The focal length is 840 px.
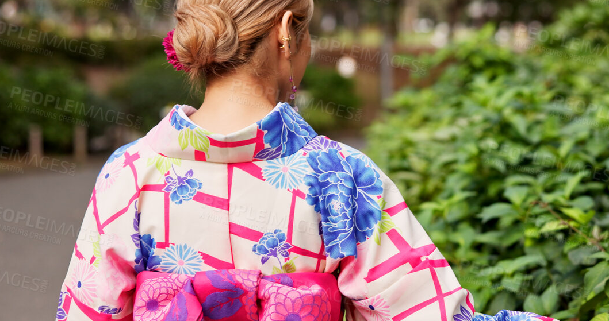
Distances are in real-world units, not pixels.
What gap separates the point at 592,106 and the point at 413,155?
0.77 metres

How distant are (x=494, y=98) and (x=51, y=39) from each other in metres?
20.1

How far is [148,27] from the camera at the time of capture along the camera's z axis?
39.5m

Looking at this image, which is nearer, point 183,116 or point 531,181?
point 183,116

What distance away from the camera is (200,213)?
5.56 feet

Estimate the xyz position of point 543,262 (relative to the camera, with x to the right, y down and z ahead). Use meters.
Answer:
(0.64, 0.28, 2.23)

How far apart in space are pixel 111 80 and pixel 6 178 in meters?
9.95

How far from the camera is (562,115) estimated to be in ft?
11.2

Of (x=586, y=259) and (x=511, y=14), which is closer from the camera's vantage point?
(x=586, y=259)

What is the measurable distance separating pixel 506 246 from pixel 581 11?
3.74 m

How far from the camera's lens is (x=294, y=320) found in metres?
1.63

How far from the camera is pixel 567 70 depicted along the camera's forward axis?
4734 millimetres

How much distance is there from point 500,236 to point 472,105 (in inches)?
54.4

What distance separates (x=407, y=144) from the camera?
13.5ft

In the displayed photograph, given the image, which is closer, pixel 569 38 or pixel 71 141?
pixel 569 38

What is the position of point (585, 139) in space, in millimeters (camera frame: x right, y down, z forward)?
(1001, -76, 2974)

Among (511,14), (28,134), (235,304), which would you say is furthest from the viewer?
(511,14)

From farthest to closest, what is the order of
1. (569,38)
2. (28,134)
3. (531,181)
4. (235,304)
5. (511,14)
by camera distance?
(511,14)
(28,134)
(569,38)
(531,181)
(235,304)

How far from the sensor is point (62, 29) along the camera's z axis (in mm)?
27204

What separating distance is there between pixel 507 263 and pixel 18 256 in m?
6.79

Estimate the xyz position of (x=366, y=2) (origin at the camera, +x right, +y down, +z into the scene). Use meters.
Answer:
(2.72, -6.96, 37.17)

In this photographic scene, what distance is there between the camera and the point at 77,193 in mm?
11894

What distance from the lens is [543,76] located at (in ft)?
14.8
